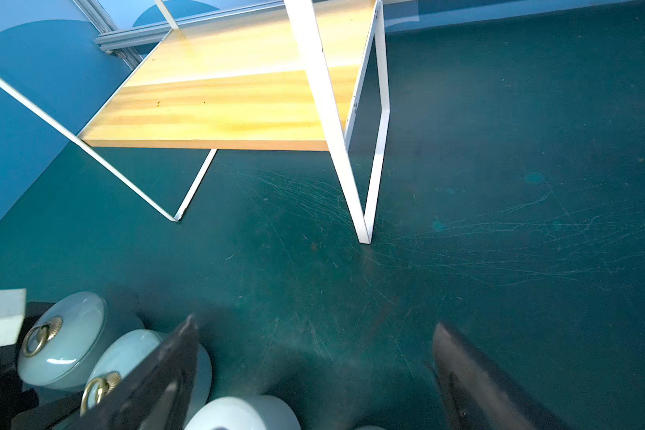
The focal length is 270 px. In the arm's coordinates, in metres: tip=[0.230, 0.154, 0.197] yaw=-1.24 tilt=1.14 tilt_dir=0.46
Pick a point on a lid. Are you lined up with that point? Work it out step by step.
Lid: pixel (60, 337)
Spot straight below the gripper: (366, 387)
Offset right in the image ≈ -0.271 m
Offset up in the image ≈ 0.033 m
Image right, in the arm's axes = (cos(yaw), sin(yaw)) = (cos(-1.24), sin(-1.24)) = (0.325, -0.946)
Image up, in the arm's axes = (-sin(yaw), cos(yaw)) = (0.946, 0.325)
Move = offset right × image right + offset up × image up = -0.271 × (0.325, -0.946) + 0.033 × (0.946, 0.325) = (-0.057, 0.267) m
Target = tip + move = (0.230, 0.154) + (-0.057, 0.267) = (0.173, 0.421) m
Length of the move = √((-0.057)² + 0.267²) = 0.273 m
Lined up (within 0.02 m)? 0.273 ≥ 0.02, so no
